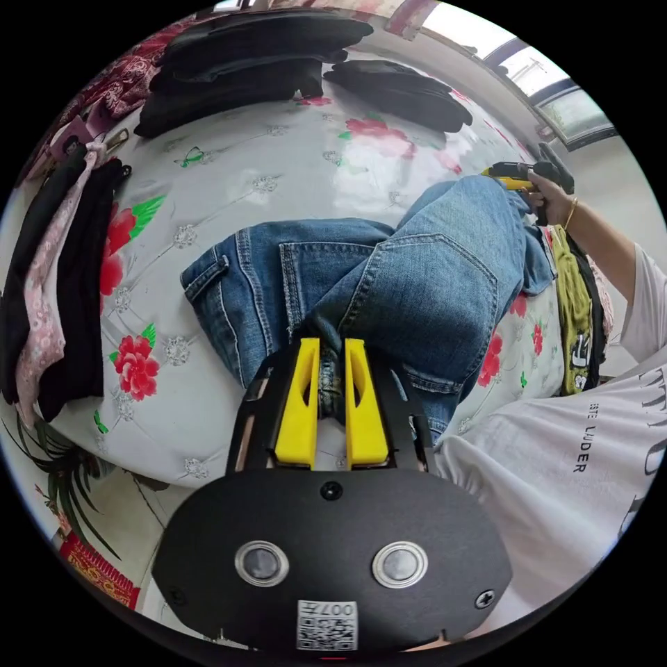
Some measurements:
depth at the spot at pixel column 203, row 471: 18 cm.
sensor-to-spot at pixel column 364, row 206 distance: 23 cm.
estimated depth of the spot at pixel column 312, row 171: 22 cm.
